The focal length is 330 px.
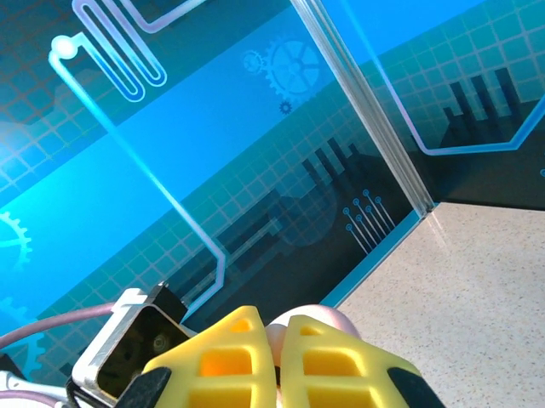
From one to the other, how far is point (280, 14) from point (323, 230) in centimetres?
51.0

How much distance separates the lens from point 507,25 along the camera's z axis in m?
0.492

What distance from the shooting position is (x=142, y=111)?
2.155 ft

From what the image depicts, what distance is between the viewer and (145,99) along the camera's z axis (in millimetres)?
657

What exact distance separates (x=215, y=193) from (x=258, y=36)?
35.8 centimetres

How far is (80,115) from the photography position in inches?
24.36

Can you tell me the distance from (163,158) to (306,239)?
1.231ft

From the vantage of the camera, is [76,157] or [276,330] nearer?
[276,330]

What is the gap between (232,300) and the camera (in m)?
0.759

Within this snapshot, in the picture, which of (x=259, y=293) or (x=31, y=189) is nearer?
(x=31, y=189)

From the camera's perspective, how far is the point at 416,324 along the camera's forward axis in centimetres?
60.2

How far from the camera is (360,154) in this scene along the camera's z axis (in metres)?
0.847

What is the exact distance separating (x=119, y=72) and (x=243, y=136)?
270 millimetres

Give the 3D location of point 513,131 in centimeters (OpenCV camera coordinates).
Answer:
(42.7, -13.6, 58.8)

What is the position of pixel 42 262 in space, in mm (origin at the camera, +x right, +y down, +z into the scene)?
(-433, 103, 617)

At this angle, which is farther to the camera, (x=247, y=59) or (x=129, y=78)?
(x=247, y=59)

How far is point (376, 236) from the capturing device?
2.911 ft

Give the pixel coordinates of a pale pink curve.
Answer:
[316, 314]
